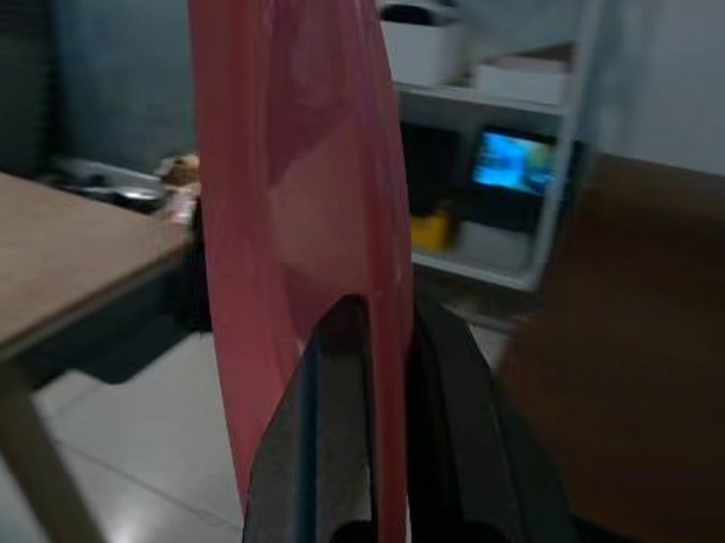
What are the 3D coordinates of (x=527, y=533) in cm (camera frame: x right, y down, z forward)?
(1.5, 2.5, 6.7)

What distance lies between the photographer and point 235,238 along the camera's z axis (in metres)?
0.188

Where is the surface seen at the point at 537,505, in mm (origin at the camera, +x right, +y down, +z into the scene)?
(17, 23, 69)

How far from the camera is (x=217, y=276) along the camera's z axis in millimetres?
197

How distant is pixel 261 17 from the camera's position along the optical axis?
15.2cm

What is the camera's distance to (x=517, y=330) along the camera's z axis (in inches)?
17.67

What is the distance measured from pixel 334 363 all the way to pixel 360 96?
0.103 feet

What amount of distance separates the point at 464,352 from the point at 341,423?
1.9 centimetres

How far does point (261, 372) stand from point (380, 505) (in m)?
0.113

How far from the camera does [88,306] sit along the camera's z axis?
43.6 centimetres

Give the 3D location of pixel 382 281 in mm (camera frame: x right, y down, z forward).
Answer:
(2, 1, 78)

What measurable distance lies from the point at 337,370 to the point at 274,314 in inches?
3.70

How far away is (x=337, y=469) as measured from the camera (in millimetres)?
70

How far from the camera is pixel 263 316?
177mm

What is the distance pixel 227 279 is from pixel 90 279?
0.288 m

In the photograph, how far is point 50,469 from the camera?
58.6cm

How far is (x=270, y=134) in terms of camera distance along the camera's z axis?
16.2 centimetres

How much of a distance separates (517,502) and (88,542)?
26.71 inches
